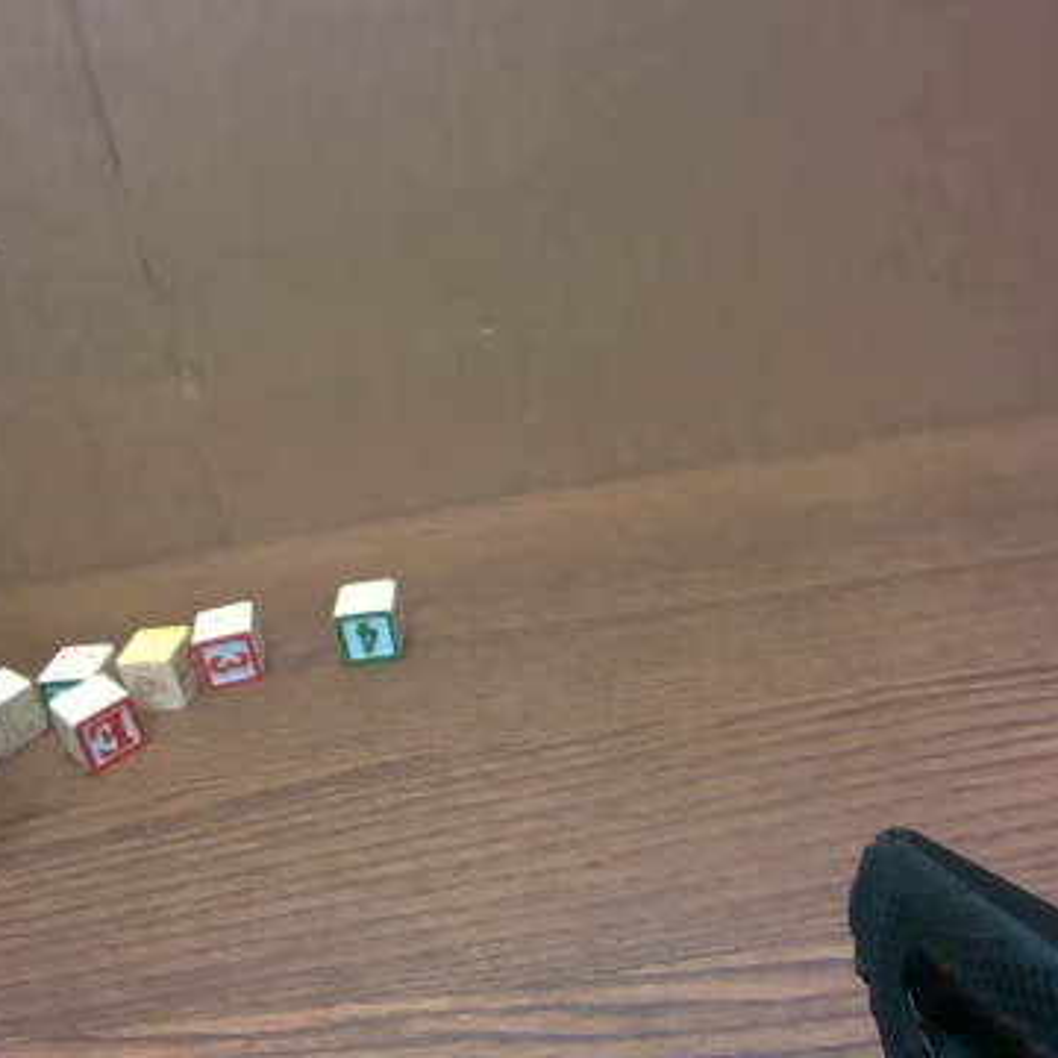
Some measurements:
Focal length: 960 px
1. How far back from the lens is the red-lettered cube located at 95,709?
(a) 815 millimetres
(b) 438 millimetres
(b)
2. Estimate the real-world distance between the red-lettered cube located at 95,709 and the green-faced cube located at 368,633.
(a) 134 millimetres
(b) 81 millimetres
(a)
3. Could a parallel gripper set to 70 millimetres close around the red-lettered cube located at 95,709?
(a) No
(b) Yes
(b)
